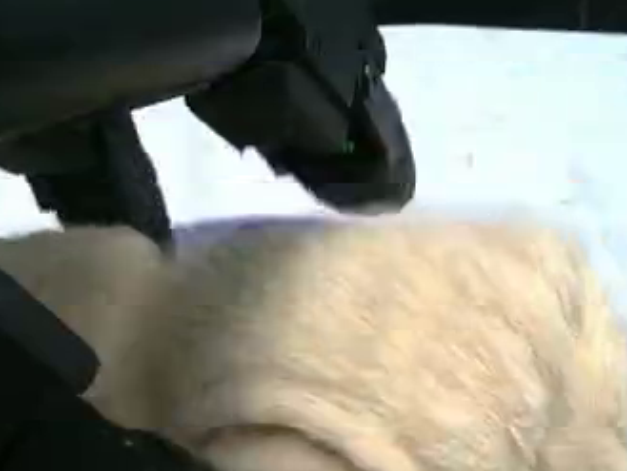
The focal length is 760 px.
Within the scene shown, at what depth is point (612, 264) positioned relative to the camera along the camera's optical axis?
0.312 metres

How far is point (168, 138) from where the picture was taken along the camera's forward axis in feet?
1.161

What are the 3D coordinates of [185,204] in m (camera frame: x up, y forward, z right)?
(0.013, 0.315, -0.054)

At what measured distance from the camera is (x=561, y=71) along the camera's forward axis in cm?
44.3

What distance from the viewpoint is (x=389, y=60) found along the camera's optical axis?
435mm

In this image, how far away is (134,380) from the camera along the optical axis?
114 millimetres

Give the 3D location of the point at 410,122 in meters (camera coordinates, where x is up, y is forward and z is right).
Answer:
(0.057, 0.384, 0.049)

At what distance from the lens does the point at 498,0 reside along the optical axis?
794 millimetres

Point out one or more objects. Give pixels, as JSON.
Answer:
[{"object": "towel", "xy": [416, 376]}]

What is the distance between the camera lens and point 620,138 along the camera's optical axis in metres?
0.393

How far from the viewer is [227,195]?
324 millimetres
